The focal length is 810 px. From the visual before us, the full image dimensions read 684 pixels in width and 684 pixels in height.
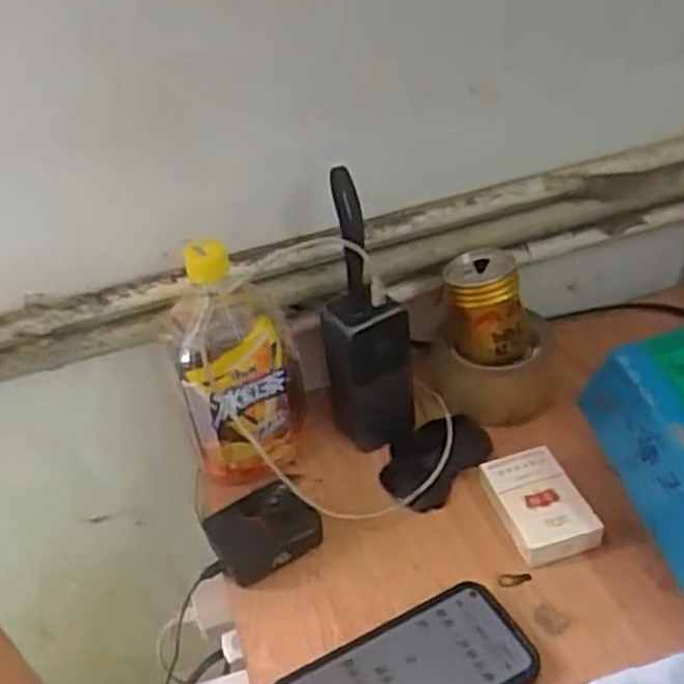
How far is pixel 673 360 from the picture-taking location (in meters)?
0.518

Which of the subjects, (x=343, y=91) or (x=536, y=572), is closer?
(x=536, y=572)

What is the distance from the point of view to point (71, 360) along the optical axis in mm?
636

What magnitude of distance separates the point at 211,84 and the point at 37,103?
0.120 meters

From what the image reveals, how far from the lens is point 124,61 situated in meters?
0.561

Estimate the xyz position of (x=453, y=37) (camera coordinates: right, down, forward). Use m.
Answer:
(0.079, -0.215, 0.601)

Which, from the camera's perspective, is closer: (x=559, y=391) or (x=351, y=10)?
(x=351, y=10)

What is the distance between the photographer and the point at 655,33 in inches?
26.57

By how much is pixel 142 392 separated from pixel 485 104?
375 mm

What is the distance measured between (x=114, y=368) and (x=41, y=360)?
5.4cm

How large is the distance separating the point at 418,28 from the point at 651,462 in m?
0.333

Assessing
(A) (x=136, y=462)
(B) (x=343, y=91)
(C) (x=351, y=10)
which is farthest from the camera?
(A) (x=136, y=462)

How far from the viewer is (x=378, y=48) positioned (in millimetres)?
586

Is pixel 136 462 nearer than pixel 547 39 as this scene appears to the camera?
No

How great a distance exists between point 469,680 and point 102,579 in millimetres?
482

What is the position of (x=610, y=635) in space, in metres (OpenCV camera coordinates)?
(0.180, 0.197, 0.528)

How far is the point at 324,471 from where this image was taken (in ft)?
2.163

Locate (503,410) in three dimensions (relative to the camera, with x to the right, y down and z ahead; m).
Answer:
(0.136, 0.059, 0.681)

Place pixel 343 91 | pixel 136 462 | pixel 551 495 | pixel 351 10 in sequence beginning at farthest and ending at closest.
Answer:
pixel 136 462
pixel 343 91
pixel 551 495
pixel 351 10

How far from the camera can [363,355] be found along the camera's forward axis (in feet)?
2.049

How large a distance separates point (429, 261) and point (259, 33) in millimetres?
238

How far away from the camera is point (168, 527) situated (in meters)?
0.816

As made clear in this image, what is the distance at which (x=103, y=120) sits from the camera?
1.928 ft
